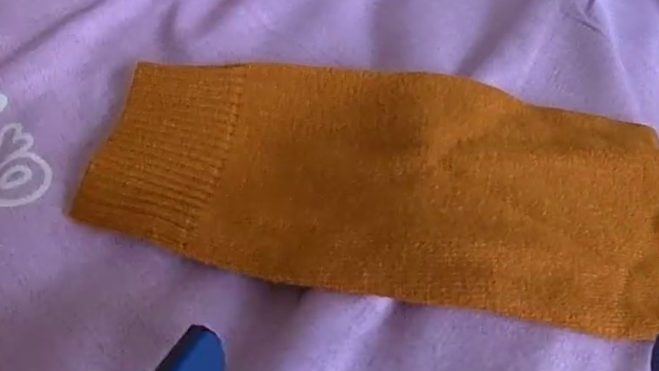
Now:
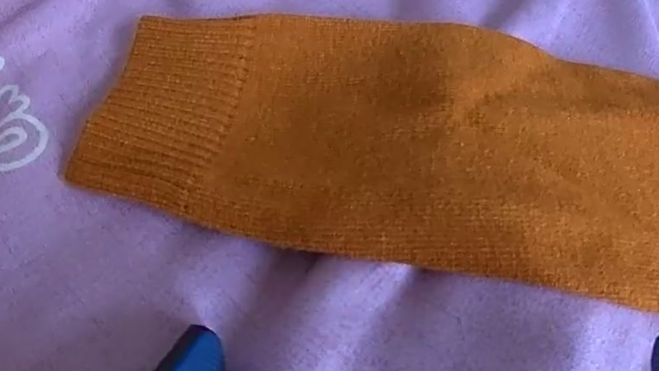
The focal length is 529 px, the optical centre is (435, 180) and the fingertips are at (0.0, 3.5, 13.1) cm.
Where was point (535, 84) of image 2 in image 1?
[505, 129]
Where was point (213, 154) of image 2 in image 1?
[208, 195]
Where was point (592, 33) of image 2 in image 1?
[562, 76]
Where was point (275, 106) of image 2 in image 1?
[264, 150]
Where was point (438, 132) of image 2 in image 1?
[414, 176]
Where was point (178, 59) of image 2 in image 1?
[174, 104]
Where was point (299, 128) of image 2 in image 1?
[287, 171]
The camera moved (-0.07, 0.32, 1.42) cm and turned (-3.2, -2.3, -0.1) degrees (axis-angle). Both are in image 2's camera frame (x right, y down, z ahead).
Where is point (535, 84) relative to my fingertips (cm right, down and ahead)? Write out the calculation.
Same point in image 1: (505, 129)
Lens distortion: small
With the camera's turn undone = (505, 129) rotated by (3.2, 2.3, 0.1) degrees = (527, 99)
Parallax in y = 99 − 84 = 15 px
Pixels from centre = 99 − 180 = -81 px
Depth = (focal length × move down − pixels from centre × move ahead) / parallax = (529 × 0.32 − (-81) × 1.42) / 15 = (169.28 − (-115.02)) / 15 = 284.3 / 15 = 19.0 cm
Right of the camera = (x − centre x) × depth / focal length = (535 − 435) × 19.0 / 529 = 3.6 cm
Down from the camera = (y − centre y) × depth / focal length = (84 − 180) × 19.0 / 529 = -3.4 cm
Offset = (right, down, depth) − fingertips = (3.6, -3.4, 19.0) − (0.0, 3.5, 13.1) = (3.6, -6.9, 5.9) cm
Is that point where the fingertips would close? no
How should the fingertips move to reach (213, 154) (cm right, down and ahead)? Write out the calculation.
Same point in image 1: (208, 195)
Lens distortion: too large to triangulate
Depth by eye ≈ 13.8 cm
Right of the camera ≈ -6.2 cm
Down from the camera ≈ -0.7 cm
Offset = (right, down, depth) − fingertips = (-6.2, -0.7, 13.8) − (0.0, 3.5, 13.1) = (-6.2, -4.2, 0.7) cm
Is that point where the fingertips would close? no
